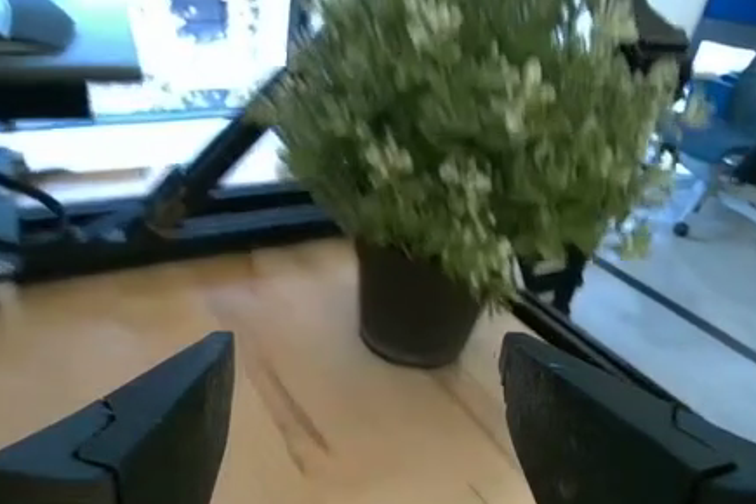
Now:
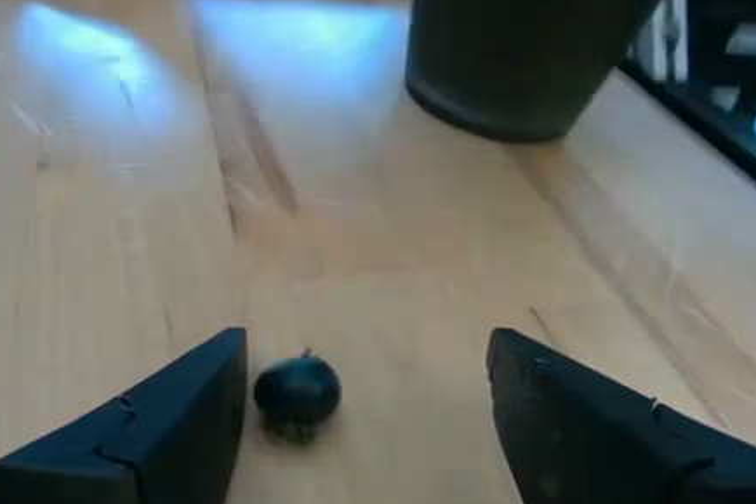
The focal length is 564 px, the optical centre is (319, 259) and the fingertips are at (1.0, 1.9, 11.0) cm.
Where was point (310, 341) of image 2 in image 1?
out of view
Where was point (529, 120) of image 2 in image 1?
[437, 353]
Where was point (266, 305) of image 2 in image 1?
out of view
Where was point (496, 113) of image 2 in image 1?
[418, 352]
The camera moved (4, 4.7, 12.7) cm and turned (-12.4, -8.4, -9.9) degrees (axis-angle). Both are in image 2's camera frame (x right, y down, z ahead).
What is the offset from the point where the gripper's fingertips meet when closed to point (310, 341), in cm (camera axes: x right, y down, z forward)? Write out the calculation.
In image 1: out of view, so can't triangulate
Estimated depth ≈ 12.1 cm
Right of the camera = (x − centre x) × depth / focal length = (310 − 319) × 12.1 / 564 = -0.2 cm
Down from the camera = (y − centre y) × depth / focal length = (341 − 259) × 12.1 / 564 = 1.8 cm
Offset = (right, down, depth) − fingertips = (-0.2, 1.8, 12.1) − (1.0, 1.9, 11.0) = (-1.2, -0.1, 1.1) cm
Between the fingers? maybe
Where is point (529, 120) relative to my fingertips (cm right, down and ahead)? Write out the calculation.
In image 1: (437, 353)
Lens distortion: small
With the camera's turn undone = (437, 353) rotated by (12.4, 8.4, 9.9) degrees = (516, 258)
Disparity in y = 258 − 120 = 138 px
Pixels from centre = 258 − 259 = -1 px
Depth = (focal length × move down − pixels from centre × move ahead) / disparity = (564 × 4.7 − (-1) × 12.7) / 138 = (2650.8 − (-12.7)) / 138 = 2663.5 / 138 = 19.3 cm
Right of the camera = (x − centre x) × depth / focal length = (529 − 319) × 19.3 / 564 = 7.2 cm
Down from the camera = (y − centre y) × depth / focal length = (120 − 259) × 19.3 / 564 = -4.8 cm
Offset = (right, down, depth) − fingertips = (7.2, -4.8, 19.3) − (1.0, 1.9, 11.0) = (6.2, -6.7, 8.3) cm
Between the fingers? no
